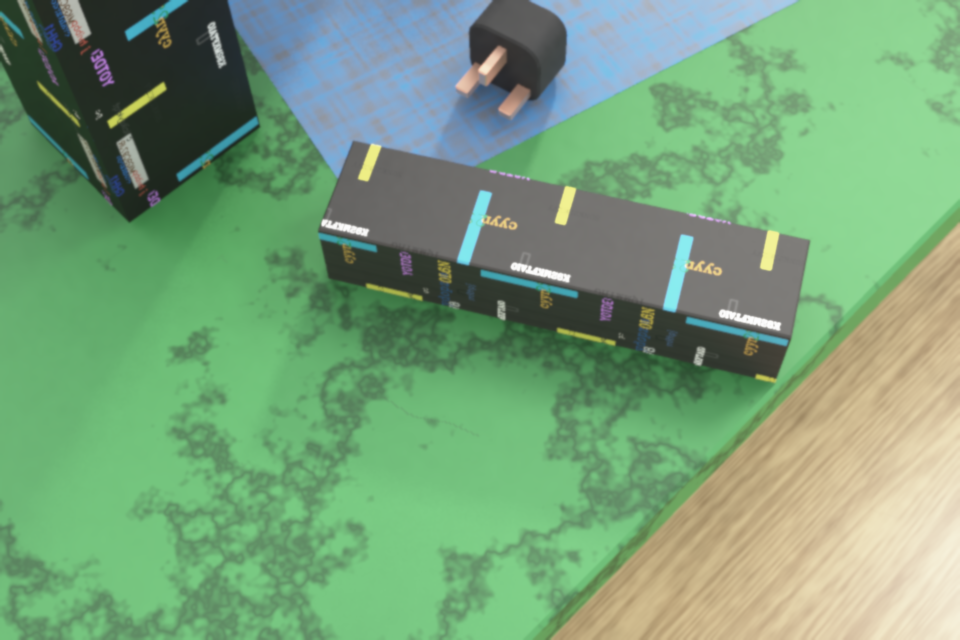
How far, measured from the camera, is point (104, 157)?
1.799 feet

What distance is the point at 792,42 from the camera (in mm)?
629

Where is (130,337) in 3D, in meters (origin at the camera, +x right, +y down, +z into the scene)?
(-0.139, 0.007, 0.563)

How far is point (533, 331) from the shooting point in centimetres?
56.1

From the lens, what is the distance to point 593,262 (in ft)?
1.74

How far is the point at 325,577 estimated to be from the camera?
0.51 meters

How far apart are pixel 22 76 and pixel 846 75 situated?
1.142ft

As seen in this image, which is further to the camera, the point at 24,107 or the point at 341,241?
the point at 24,107

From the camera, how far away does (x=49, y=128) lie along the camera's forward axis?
1.930 feet

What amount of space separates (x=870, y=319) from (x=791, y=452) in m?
0.18

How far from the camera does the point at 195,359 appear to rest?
0.56 metres

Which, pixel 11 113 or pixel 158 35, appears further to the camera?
pixel 11 113

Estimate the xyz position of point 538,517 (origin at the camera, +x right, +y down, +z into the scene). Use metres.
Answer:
(0.022, 0.073, 0.523)

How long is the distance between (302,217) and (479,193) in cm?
8.5

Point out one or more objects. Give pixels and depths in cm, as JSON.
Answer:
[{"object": "charger", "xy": [515, 52], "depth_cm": 59.0}]

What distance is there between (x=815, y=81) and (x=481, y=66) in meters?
0.15

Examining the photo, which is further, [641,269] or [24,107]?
[24,107]

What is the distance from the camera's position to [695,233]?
1.760 ft
